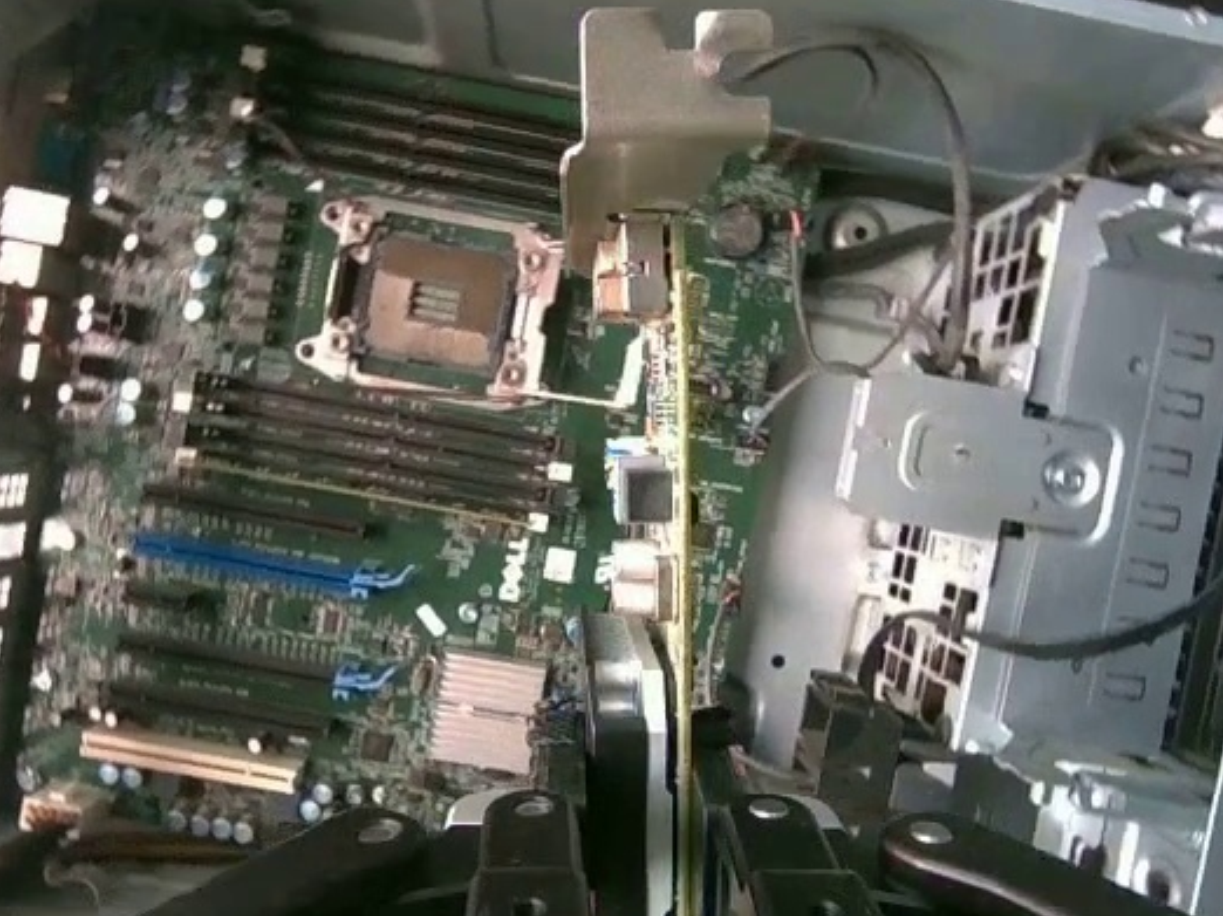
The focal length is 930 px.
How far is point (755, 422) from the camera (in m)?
0.343
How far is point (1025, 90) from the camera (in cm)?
29.6
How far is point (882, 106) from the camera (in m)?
0.327
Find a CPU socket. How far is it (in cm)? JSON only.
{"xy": [427, 315], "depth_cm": 37.0}
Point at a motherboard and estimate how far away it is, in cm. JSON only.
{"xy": [364, 427], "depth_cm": 37.1}
